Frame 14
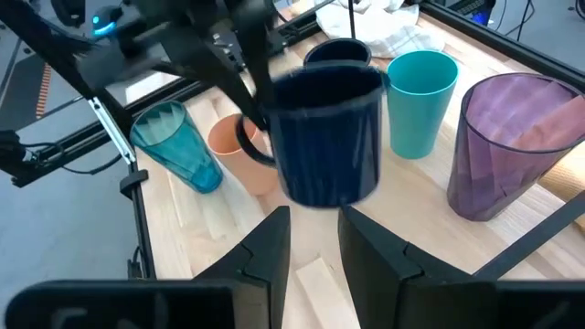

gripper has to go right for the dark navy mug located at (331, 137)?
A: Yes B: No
A
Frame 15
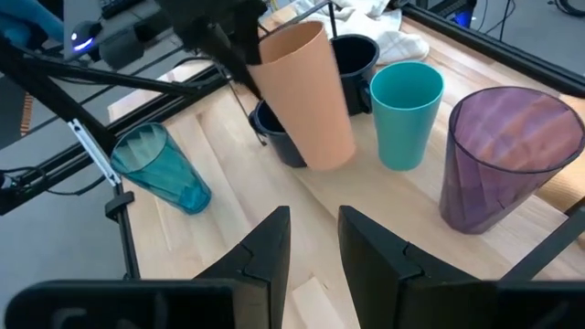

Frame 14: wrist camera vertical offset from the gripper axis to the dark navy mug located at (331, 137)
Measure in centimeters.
Up 0.4 centimetres
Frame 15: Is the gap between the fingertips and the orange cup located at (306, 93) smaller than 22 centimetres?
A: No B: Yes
B
